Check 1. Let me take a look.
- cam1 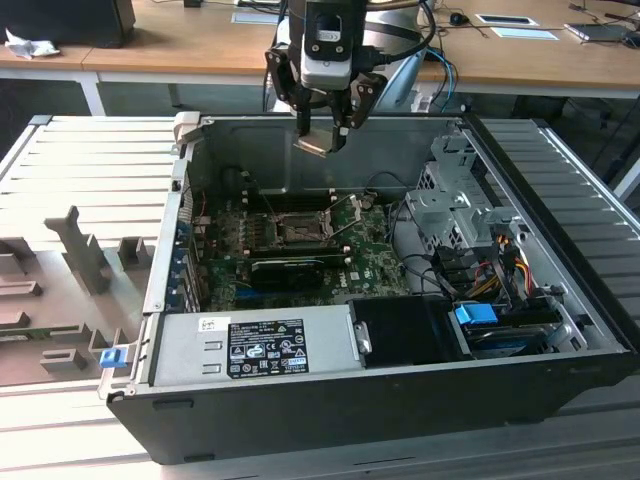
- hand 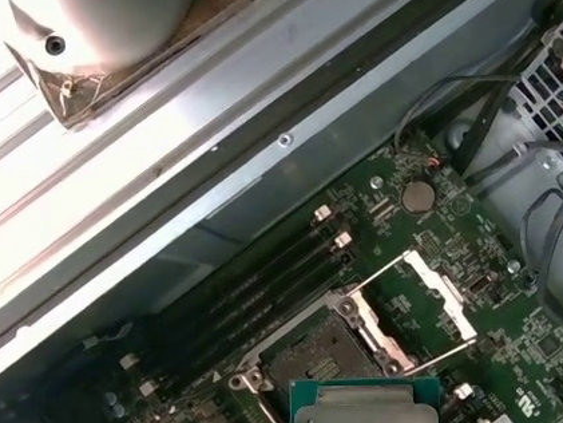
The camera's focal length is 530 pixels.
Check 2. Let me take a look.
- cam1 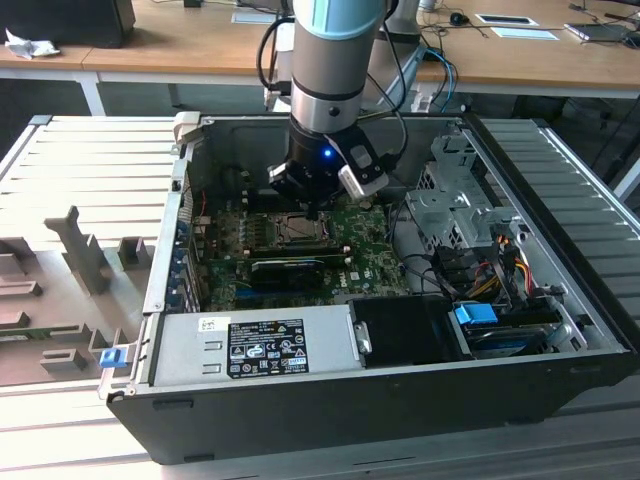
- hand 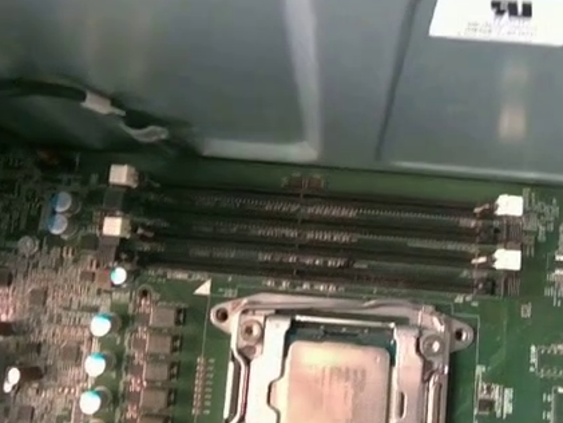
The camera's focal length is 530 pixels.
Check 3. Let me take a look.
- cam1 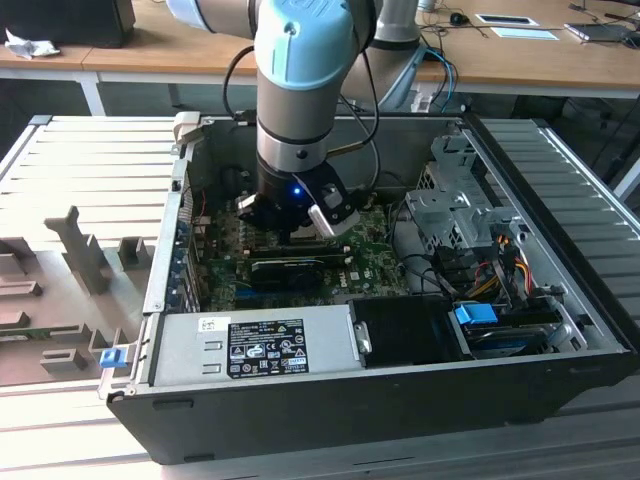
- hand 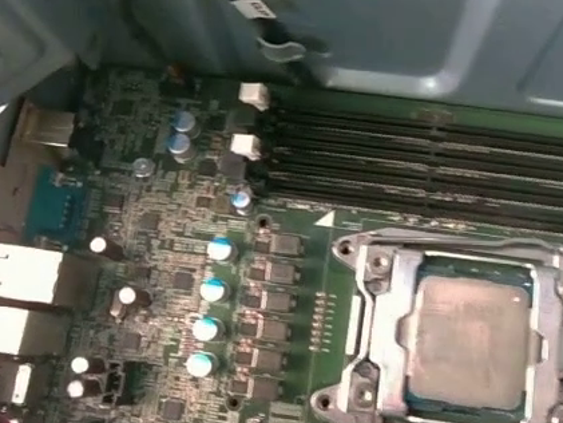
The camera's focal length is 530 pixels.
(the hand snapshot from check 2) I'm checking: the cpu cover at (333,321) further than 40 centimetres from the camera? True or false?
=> false
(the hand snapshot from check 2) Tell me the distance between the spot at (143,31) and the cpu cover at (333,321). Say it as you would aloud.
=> twelve centimetres
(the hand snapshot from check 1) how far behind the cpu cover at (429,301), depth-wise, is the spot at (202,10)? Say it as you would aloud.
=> six centimetres
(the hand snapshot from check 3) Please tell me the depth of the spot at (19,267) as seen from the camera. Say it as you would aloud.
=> eighteen centimetres
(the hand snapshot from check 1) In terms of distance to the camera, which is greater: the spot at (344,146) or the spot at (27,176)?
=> the spot at (27,176)
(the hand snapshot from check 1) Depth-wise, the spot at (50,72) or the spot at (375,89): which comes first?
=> the spot at (375,89)
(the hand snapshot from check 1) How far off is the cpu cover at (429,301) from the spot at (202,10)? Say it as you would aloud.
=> twenty-five centimetres
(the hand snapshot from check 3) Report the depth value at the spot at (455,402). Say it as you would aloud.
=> seventeen centimetres
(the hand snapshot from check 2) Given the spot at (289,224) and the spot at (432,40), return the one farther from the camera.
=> the spot at (289,224)
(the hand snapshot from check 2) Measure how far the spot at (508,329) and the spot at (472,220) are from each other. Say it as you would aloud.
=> five centimetres
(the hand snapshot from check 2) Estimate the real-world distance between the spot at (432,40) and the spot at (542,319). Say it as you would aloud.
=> thirteen centimetres
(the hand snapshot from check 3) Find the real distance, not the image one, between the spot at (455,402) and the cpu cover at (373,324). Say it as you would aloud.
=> four centimetres
